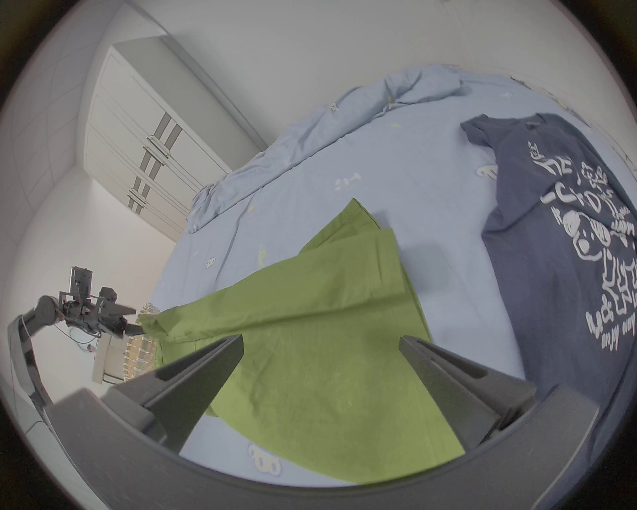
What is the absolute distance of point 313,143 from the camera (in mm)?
450

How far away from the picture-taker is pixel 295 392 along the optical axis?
123 millimetres

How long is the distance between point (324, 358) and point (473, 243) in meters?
0.175

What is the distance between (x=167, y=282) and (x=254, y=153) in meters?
1.228

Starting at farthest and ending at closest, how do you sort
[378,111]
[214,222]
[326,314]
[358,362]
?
[214,222] → [378,111] → [326,314] → [358,362]

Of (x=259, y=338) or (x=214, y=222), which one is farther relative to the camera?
(x=214, y=222)

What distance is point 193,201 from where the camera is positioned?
3.045 feet

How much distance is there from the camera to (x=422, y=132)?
0.852 ft

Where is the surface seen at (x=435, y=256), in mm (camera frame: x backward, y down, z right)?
(-145, 2, 113)

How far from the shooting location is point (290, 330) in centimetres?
16.9

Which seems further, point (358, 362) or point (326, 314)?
point (326, 314)

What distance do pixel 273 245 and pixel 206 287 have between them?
0.710 ft

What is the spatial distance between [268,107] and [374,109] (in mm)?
1170

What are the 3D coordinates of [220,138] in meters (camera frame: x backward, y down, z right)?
(-1.008, -0.847, -0.711)

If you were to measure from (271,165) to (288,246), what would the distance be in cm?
40.0

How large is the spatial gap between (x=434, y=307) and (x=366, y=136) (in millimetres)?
412

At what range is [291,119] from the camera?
46.29 inches

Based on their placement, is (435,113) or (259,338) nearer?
(259,338)

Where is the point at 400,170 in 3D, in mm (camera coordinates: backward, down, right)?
(-233, -130, 128)

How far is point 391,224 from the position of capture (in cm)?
19.2

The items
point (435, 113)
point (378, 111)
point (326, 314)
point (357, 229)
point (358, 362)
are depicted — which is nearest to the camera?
point (358, 362)

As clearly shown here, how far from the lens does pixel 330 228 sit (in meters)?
0.207

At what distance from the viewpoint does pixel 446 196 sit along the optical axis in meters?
0.170
